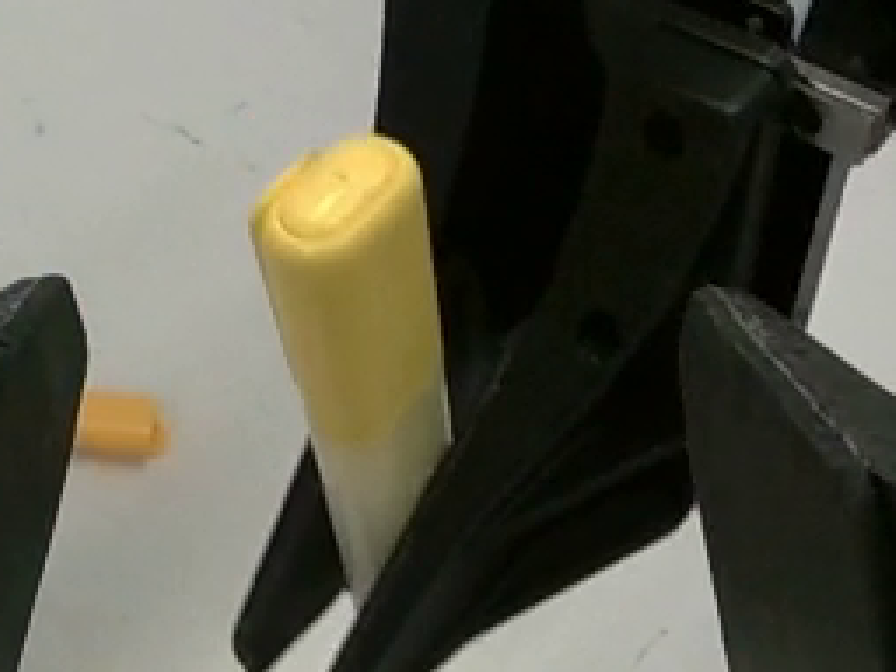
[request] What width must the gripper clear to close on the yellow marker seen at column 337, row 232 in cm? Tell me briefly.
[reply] About 2.0 cm.
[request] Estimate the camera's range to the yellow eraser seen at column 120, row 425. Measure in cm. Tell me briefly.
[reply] Somewhere near 54.0 cm.
